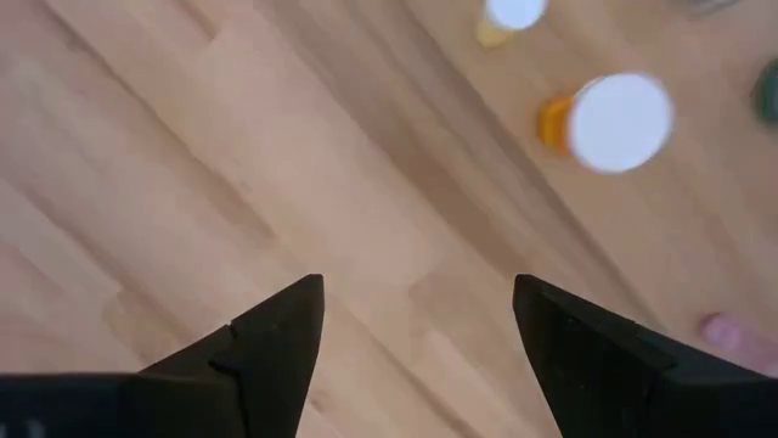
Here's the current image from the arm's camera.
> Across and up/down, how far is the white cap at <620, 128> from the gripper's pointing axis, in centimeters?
10 cm to the right, 3 cm up
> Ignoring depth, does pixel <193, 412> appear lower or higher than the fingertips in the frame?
lower
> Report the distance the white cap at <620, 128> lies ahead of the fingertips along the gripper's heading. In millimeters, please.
roughly 91 mm
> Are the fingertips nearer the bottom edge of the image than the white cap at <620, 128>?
yes
